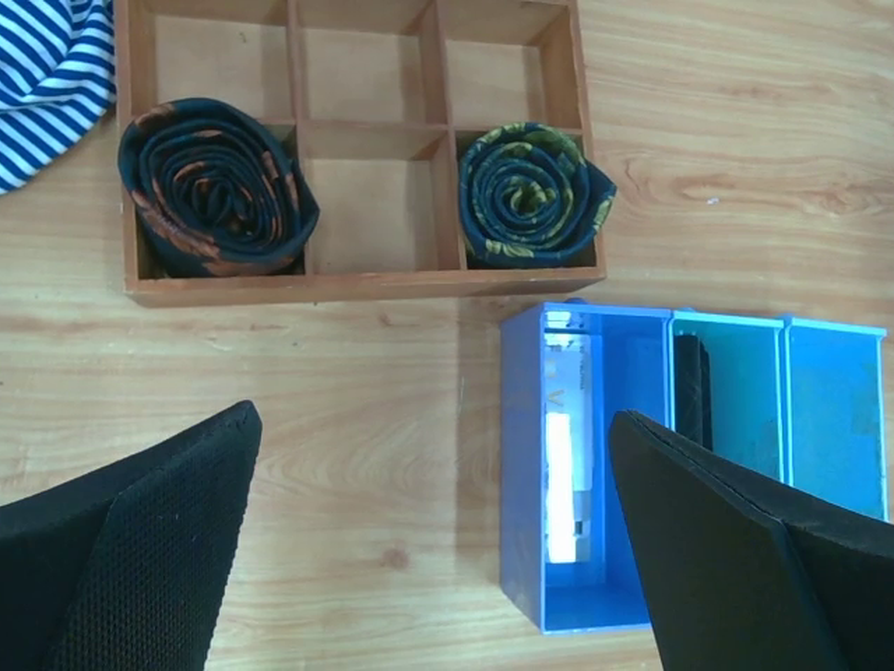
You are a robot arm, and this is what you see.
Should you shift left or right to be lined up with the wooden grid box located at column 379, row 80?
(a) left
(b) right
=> a
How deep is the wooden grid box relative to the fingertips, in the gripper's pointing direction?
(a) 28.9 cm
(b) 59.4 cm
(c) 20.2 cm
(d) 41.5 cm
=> a
